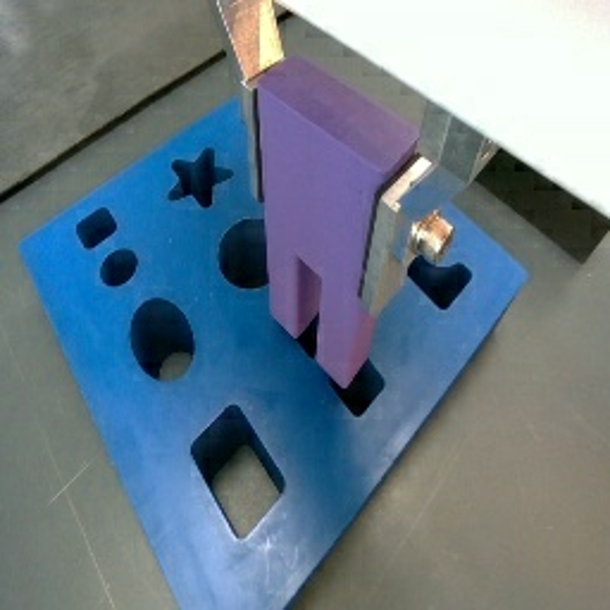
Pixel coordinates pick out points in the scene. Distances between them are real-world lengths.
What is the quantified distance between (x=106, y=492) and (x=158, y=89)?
0.969ft

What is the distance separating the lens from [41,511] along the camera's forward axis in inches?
8.60

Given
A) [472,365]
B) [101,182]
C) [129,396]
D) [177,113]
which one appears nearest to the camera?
[129,396]

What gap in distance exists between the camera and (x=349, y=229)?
0.133 m

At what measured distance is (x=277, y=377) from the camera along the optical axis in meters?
0.199

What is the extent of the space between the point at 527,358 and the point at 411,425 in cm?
12.5

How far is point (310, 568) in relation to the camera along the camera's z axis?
0.531 feet

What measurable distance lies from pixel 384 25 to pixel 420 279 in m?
0.186

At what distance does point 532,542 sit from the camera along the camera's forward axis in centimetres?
20.9

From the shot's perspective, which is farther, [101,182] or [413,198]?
[101,182]

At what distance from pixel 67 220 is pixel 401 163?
227 mm

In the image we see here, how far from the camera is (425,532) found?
0.212m

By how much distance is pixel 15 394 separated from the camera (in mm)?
250

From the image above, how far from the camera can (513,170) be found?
11.87 inches

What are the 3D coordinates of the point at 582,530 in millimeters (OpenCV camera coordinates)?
(163, 95, 211)

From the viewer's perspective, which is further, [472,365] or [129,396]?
[472,365]

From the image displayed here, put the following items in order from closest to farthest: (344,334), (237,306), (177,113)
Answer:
(344,334), (237,306), (177,113)

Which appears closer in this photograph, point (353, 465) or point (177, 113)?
point (353, 465)

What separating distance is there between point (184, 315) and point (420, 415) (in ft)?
0.445

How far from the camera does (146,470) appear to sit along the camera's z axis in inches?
7.04

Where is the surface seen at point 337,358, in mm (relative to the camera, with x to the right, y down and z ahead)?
(19, 18, 180)

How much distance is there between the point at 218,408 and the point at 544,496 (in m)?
0.195

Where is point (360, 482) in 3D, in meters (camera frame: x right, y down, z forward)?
(0.030, 0.062, 0.176)
